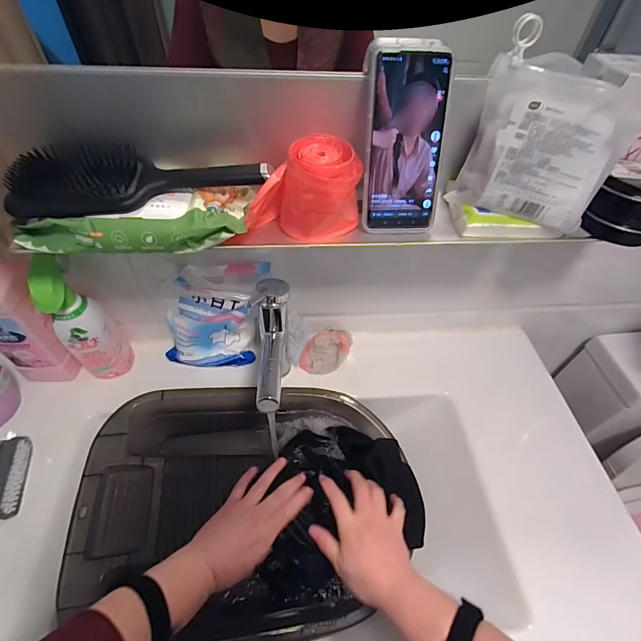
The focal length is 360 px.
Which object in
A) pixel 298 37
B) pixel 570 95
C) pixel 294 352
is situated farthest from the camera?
pixel 298 37

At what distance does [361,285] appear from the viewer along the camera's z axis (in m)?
0.686

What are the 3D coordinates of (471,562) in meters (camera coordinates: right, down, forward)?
(0.209, 0.335, 0.492)

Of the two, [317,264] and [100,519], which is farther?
[317,264]

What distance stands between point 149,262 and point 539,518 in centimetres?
77.5

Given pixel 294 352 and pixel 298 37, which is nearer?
pixel 294 352

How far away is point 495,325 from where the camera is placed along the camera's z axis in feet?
2.453

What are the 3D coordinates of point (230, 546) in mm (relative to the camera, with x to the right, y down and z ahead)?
(-105, 264, 416)

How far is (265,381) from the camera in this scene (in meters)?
0.457

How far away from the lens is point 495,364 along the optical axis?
2.425ft

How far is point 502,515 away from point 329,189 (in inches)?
26.71

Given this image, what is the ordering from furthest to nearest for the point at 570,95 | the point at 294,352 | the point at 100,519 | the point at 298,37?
the point at 298,37 → the point at 294,352 → the point at 100,519 → the point at 570,95

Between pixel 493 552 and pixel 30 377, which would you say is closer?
pixel 493 552

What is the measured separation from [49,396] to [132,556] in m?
0.315

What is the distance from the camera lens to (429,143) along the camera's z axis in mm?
367

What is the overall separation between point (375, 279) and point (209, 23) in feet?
2.074

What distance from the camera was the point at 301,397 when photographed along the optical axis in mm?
620

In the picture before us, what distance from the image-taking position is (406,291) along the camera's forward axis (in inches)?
26.89

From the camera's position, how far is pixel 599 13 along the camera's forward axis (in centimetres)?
166.9

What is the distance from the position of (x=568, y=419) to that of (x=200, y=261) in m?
0.662

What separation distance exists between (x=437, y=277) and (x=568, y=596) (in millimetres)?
553

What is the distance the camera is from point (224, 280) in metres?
0.538

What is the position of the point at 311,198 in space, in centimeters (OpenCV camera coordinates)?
(-0.8, -11.8, 34.5)
